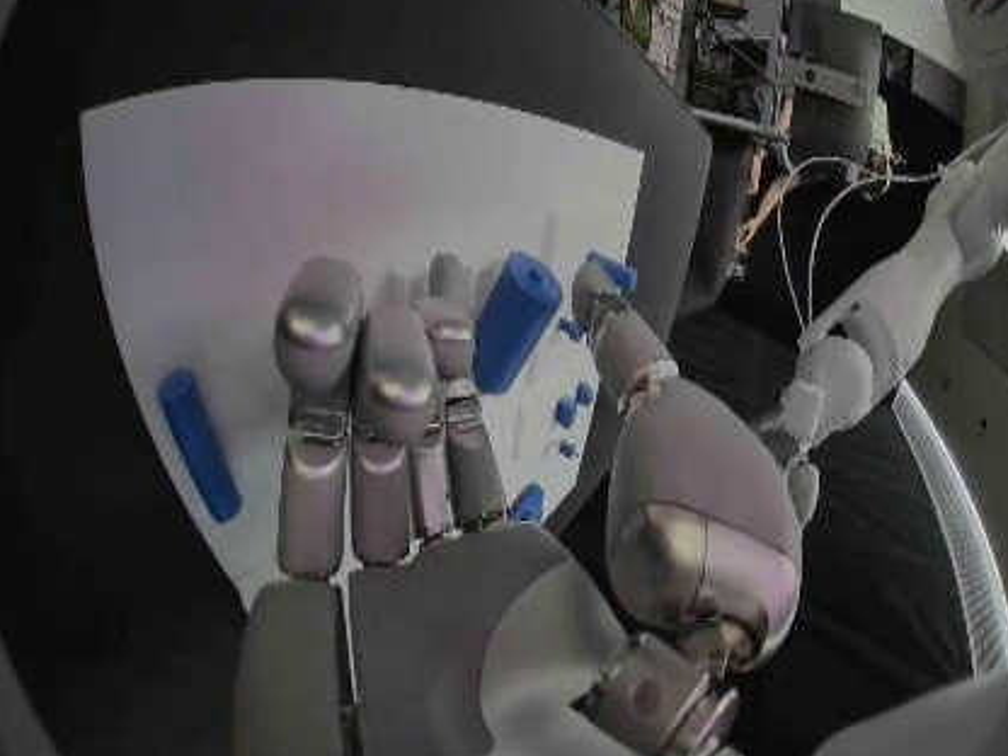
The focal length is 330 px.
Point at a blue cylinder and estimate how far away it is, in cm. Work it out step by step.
Pixel: (522, 301)
Edge pixels: (483, 312), (537, 339)
Size in pixels = sqrt((537 - 483)^2 + (339 - 312)^2) = 60 px
True size: about 3.1 cm
Distance = focal length * true size / size in pixels = 330 * 3.1 / 60 = 17.1 cm
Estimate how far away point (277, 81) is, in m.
0.078
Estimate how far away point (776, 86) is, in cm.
79.2
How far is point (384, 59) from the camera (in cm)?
10.5
